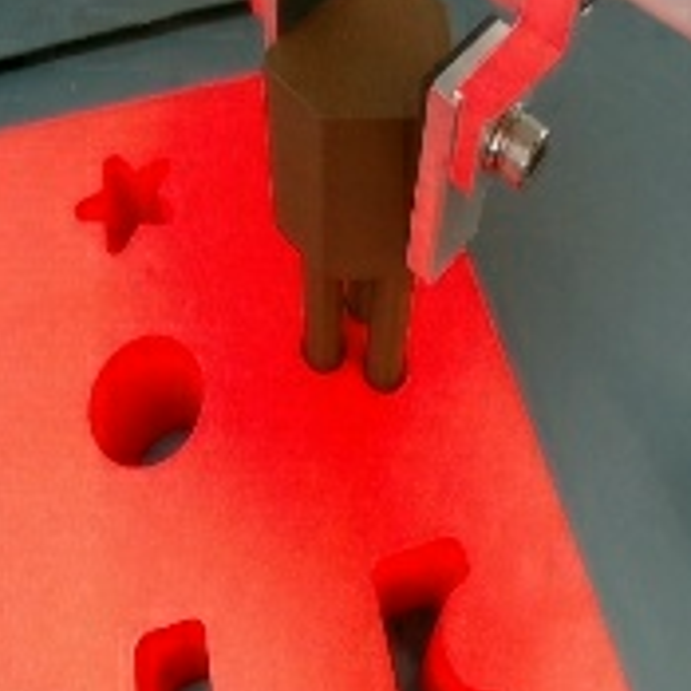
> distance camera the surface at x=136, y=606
Estimated at 16.7 centimetres.
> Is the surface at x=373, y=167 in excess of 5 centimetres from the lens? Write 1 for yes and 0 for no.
1
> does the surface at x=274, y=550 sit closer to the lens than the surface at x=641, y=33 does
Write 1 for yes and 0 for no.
1
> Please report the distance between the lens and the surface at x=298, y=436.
Looks like 18.8 centimetres.
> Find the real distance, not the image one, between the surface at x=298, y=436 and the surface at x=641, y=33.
That's roughly 29.1 centimetres.
